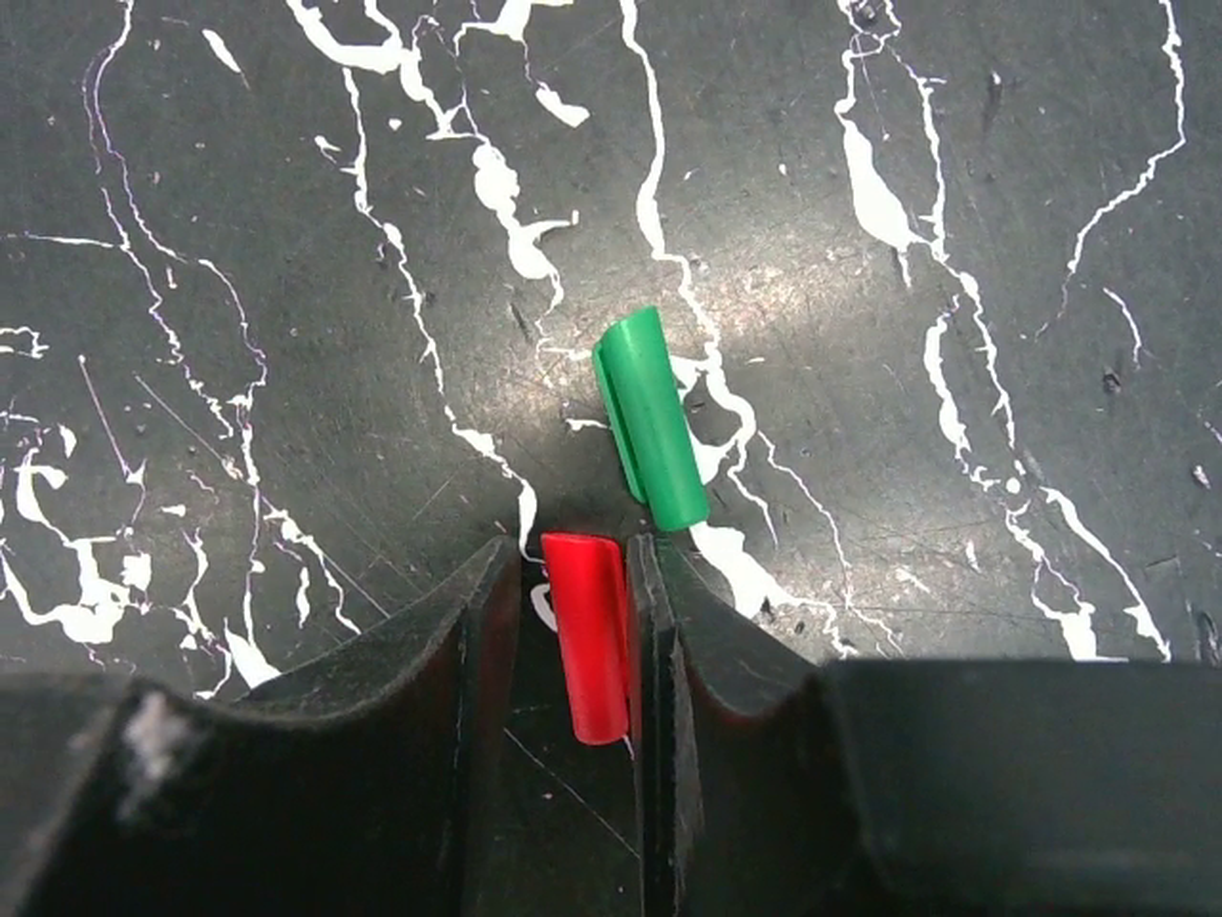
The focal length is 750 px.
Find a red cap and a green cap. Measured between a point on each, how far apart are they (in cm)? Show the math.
Red cap: pixel (583, 562), depth ≈ 14.3 cm
Green cap: pixel (634, 373), depth ≈ 14.0 cm
Difference across the image ≈ 3.7 cm
Depth difference = 14.3 - 14.0 = 0.3 cm
Distance = √(difference across the image² + depth difference²) = √(3.7² + 0.3²) = 3.7 cm
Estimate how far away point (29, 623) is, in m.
0.16
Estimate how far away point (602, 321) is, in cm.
15.0
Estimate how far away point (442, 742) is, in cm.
7.2
